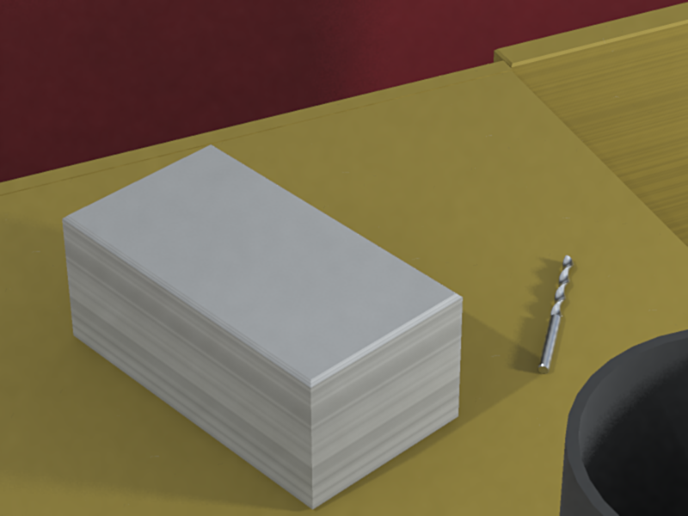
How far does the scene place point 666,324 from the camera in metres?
0.701

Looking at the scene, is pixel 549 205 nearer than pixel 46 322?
No

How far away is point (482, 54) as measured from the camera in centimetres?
145.7

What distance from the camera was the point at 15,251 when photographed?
0.734 m

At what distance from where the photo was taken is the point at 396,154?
78.2cm

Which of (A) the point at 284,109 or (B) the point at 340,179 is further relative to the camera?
(A) the point at 284,109

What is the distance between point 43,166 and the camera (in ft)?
4.380

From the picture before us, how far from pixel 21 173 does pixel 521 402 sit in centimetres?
71.4

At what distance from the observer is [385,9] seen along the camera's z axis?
4.584 ft

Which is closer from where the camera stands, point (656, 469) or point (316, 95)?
point (656, 469)

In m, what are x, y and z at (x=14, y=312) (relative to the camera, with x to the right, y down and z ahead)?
(-0.108, 0.018, 0.707)

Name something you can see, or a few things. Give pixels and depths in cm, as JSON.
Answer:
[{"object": "block", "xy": [265, 322], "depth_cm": 62.3}]

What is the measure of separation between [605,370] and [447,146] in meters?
0.271

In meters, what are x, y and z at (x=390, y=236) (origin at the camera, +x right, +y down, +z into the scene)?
(0.016, -0.007, 0.741)

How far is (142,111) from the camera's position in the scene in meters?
1.348

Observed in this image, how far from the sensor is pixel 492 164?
777 millimetres

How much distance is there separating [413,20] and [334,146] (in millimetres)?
638

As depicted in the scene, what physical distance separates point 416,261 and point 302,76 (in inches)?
26.66
